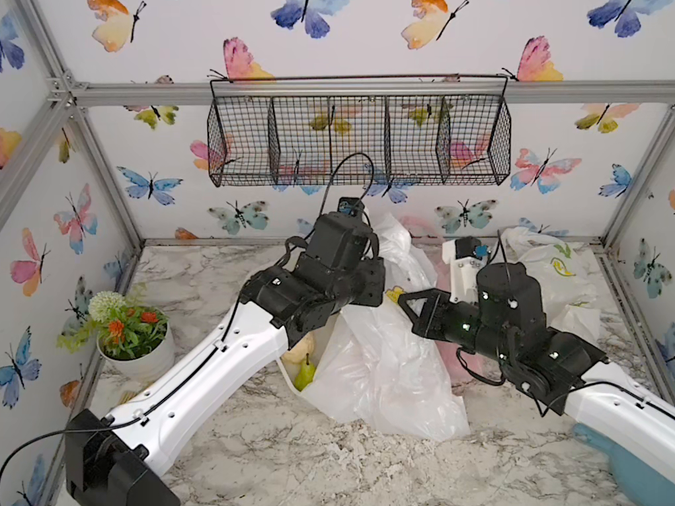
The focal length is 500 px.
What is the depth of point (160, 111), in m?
1.006
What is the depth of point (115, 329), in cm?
83.7
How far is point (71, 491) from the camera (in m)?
0.473
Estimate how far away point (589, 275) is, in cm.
116.6
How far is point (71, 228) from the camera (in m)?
1.018
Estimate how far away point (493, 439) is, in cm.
91.7
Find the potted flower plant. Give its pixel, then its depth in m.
(133, 342), 0.854 m
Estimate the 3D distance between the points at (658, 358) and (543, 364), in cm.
70.4
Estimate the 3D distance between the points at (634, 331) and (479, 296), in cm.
69.1
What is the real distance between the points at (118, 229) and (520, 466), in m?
1.016
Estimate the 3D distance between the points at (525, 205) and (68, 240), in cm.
101.1
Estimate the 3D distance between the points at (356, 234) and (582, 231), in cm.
91.3
